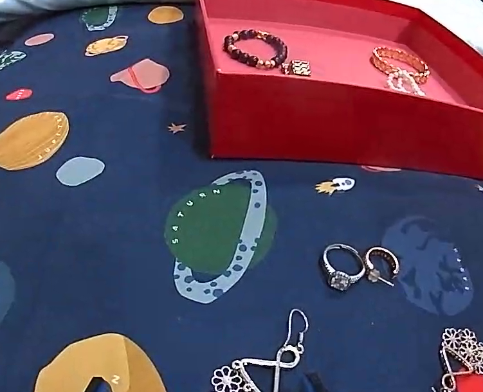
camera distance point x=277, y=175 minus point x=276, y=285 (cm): 4.2
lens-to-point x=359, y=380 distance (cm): 12.7
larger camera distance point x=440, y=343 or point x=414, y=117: point x=414, y=117
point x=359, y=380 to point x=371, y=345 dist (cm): 1.6
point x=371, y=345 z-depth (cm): 13.9
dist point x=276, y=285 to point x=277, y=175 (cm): 6.2
